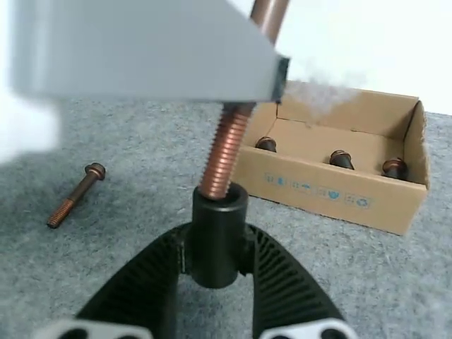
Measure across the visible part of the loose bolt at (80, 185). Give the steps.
True span: about 7.2 cm
Opposite edges: (47, 221), (101, 165)
Span in pixels = sqrt((101 - 47)^2 + (221 - 165)^2) = 78 px
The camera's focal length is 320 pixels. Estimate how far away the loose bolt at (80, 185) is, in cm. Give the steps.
Distance from the camera = focal length * true span / span in pixels = 320 * 7.2 / 78 = 29.5 cm
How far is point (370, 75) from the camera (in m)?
0.42
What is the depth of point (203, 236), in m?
0.11
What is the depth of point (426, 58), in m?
0.38
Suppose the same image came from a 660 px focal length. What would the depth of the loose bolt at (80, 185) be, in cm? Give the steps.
Distance from the camera = focal length * true span / span in pixels = 660 * 7.2 / 78 = 60.9 cm
